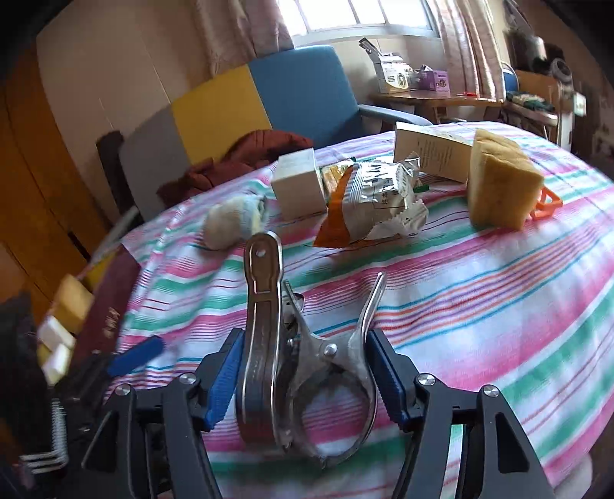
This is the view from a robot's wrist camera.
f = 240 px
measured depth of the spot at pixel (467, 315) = 12 cm
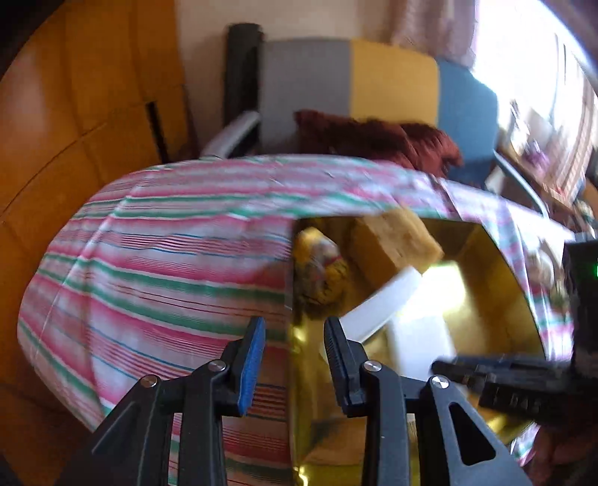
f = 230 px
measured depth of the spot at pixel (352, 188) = 36 cm
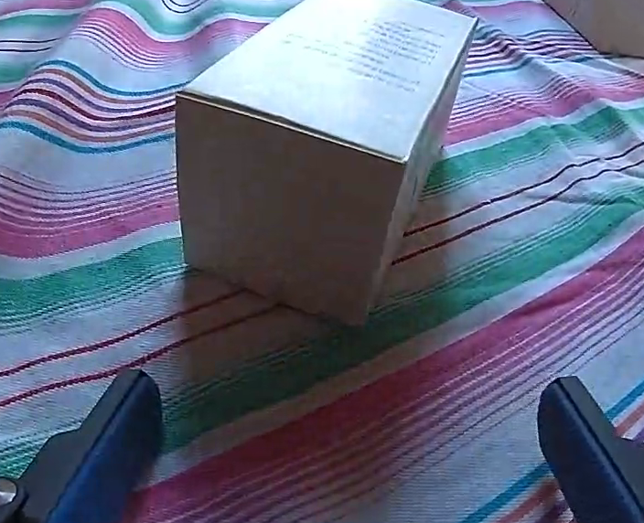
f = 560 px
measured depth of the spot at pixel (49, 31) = 22 cm
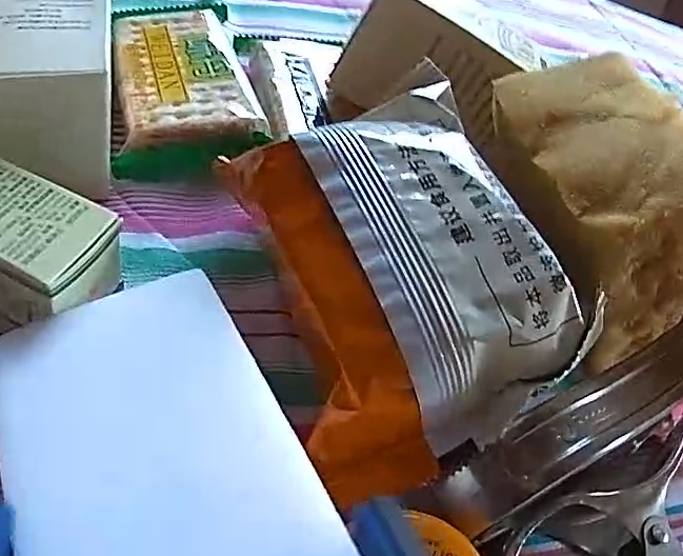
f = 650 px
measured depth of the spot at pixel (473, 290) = 14 cm
